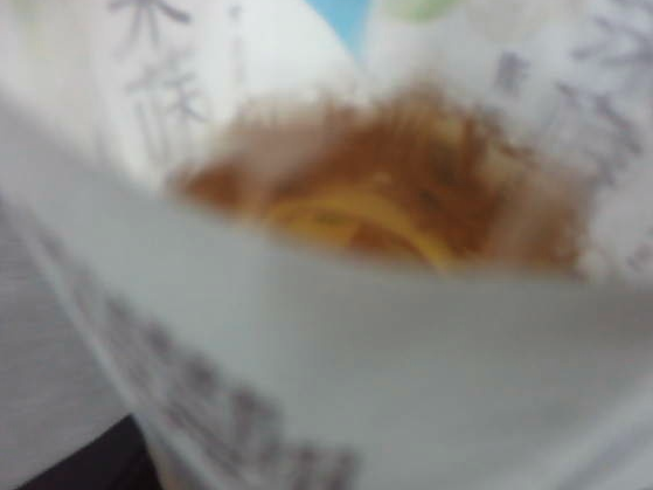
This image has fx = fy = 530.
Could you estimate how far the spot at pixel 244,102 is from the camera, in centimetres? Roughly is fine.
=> 21
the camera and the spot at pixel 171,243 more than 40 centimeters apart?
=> Nope.
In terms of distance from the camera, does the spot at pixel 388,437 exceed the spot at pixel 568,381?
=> Nope.
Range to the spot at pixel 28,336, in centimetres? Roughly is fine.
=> 27
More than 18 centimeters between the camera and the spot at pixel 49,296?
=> Yep.
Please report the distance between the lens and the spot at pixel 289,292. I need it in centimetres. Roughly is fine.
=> 16
